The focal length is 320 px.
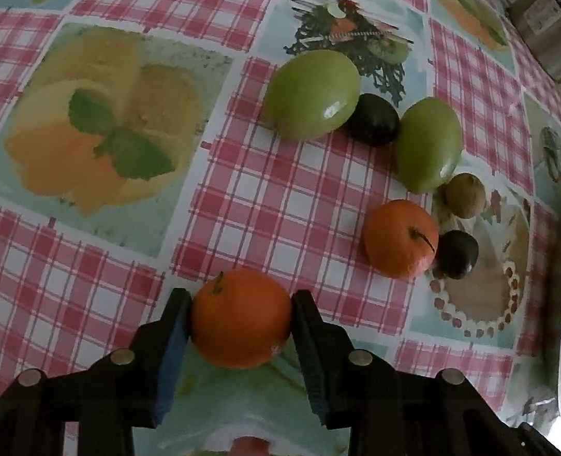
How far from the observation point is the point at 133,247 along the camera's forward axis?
0.130m

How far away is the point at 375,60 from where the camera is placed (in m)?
0.182

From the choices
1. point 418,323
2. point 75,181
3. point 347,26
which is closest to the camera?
point 75,181

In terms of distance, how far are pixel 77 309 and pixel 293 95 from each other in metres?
0.135

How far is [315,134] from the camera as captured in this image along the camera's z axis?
141mm

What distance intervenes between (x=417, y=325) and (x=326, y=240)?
7.4 cm

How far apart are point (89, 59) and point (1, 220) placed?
0.101 m

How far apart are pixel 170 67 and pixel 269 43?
6.0 cm

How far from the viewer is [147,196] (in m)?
0.136

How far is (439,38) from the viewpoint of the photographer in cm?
20.6

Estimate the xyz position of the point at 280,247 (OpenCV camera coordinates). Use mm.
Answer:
(0, 9, 148)

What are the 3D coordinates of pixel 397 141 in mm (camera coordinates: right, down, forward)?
(63, -44, 155)

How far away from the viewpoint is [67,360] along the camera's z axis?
0.368ft

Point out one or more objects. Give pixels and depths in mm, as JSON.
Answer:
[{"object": "orange", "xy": [241, 319], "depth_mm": 106}]

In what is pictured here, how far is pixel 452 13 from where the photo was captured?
0.719 feet

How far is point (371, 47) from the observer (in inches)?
7.21

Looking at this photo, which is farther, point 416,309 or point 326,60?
point 416,309

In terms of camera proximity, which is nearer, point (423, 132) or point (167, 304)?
point (167, 304)
